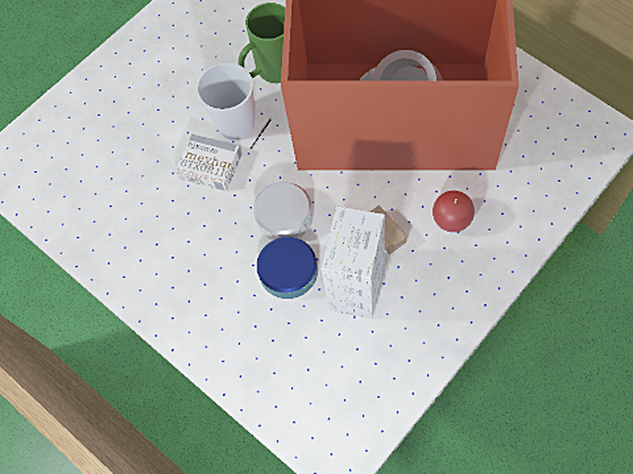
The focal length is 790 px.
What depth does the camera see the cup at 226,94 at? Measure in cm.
122.2 centimetres.
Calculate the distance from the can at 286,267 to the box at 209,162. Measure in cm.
21.3 centimetres.
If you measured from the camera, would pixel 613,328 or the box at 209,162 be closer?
The box at 209,162.
